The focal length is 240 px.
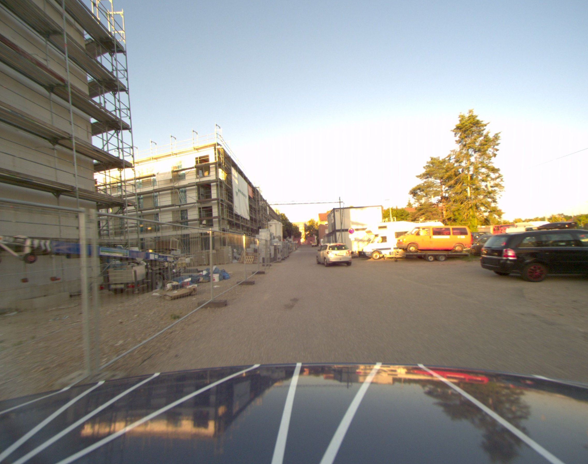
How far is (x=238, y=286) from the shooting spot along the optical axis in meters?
9.22

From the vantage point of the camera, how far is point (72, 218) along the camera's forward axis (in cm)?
908

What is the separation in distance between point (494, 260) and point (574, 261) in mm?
1862

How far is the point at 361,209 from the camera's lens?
95.2 feet

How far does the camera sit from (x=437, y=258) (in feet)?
52.1

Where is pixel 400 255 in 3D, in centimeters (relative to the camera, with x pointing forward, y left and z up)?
(1727, -791, -181)

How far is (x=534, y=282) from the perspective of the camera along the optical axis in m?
7.11

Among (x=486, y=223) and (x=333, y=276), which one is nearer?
(x=333, y=276)

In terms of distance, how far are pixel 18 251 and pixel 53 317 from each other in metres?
2.54

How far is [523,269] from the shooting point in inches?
286

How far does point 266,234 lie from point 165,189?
14.5 metres

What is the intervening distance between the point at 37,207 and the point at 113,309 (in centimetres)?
523

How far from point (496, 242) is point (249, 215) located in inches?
1315

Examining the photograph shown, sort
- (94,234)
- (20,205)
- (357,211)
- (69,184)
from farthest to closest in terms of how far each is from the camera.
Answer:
(357,211) → (94,234) → (69,184) → (20,205)

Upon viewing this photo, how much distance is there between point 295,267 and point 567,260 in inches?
504

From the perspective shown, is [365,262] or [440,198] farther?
[440,198]

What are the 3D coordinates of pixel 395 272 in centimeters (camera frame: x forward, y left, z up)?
(1199, -523, -212)

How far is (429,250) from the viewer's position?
52.0 feet

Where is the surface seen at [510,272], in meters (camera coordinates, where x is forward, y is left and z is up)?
(7.42, -7.01, -1.33)

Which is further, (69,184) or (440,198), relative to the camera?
(440,198)

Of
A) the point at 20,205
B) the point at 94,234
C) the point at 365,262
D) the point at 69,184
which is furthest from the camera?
the point at 365,262

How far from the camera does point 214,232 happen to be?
1198 inches

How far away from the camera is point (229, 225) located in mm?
30625
